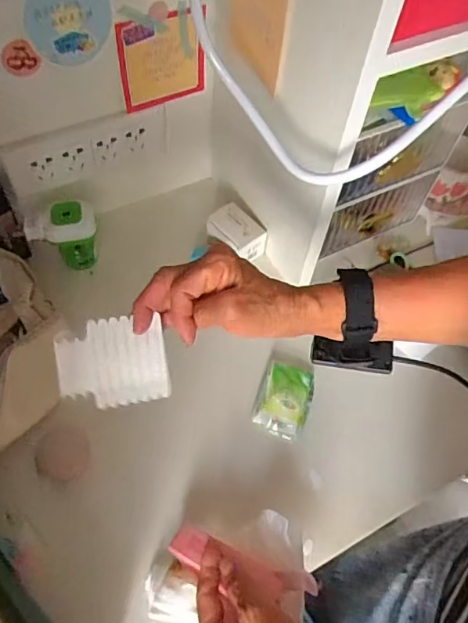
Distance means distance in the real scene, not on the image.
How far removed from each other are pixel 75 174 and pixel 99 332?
0.939ft

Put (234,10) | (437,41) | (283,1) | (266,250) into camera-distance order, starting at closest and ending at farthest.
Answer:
(437,41) → (283,1) → (234,10) → (266,250)

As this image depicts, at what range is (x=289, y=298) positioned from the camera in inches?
15.07

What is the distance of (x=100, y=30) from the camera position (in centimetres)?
48.1

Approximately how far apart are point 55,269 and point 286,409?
0.350 metres

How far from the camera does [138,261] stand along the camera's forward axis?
0.691m

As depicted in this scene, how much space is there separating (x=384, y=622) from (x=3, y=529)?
0.501 meters

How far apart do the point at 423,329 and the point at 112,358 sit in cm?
24.0

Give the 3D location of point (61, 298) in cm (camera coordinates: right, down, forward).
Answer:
(-22.8, -1.7, 66.1)

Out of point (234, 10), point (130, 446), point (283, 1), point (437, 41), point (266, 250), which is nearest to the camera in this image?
point (437, 41)

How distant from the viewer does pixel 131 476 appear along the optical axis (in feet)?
1.822

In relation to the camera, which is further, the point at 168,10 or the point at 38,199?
the point at 38,199

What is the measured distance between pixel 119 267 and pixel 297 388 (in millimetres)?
302

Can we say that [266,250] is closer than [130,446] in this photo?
No

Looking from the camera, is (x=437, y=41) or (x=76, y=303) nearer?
(x=437, y=41)

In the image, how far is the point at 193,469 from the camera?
22.97 inches

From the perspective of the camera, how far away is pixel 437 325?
1.250ft

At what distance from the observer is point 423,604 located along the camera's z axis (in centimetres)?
57.9

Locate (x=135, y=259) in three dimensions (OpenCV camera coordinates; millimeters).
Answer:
(-135, -72, 689)

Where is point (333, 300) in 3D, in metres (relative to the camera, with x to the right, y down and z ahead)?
(0.076, -0.009, 0.384)

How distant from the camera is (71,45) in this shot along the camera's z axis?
1.561 feet

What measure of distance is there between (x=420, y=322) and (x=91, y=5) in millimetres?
404

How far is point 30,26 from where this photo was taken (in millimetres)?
445
